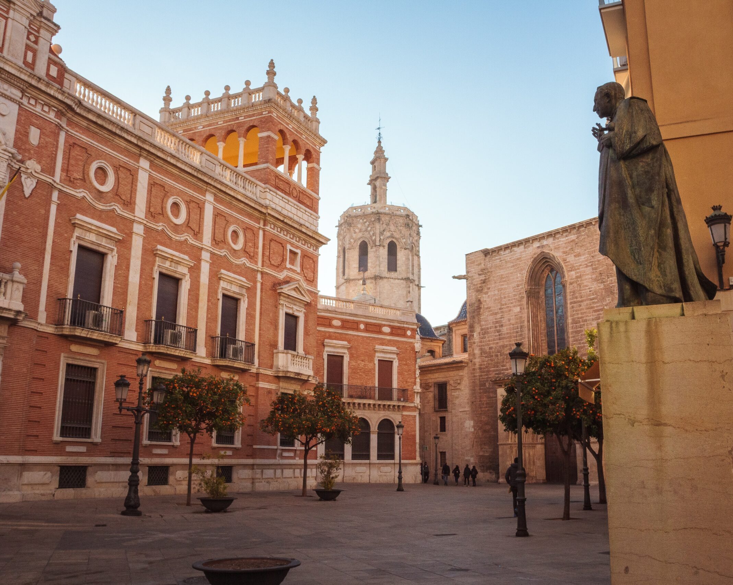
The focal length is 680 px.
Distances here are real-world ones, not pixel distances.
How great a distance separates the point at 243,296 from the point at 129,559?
1834 cm

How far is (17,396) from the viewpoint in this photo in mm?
17422

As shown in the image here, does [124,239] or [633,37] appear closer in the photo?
[633,37]

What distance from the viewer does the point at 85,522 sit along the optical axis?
13430 mm

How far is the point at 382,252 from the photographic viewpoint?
7125 cm

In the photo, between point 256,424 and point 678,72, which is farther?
point 256,424

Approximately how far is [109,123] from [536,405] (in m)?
15.2

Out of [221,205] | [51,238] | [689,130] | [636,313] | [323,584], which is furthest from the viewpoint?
[221,205]

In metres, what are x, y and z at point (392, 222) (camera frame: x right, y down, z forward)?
(2.83, -7.46, 72.88)

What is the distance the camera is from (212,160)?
2625cm

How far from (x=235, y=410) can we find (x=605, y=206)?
16.1 meters

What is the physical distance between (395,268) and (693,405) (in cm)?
6789

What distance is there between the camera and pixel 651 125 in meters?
5.14

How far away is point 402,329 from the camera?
130 ft

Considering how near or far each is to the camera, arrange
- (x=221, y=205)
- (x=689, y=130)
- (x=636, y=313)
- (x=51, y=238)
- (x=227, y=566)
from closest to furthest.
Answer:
1. (x=636, y=313)
2. (x=227, y=566)
3. (x=689, y=130)
4. (x=51, y=238)
5. (x=221, y=205)

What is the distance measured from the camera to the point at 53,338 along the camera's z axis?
1869 cm

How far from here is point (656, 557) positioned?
427 cm

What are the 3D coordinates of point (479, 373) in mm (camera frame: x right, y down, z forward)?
(6744, 4817, 40656)

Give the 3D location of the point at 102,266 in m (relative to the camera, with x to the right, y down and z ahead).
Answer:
(-8.12, -0.80, 20.95)

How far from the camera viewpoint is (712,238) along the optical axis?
7.88 meters

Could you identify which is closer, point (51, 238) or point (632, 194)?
point (632, 194)

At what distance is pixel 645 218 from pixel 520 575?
4.53 metres

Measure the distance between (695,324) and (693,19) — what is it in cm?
609
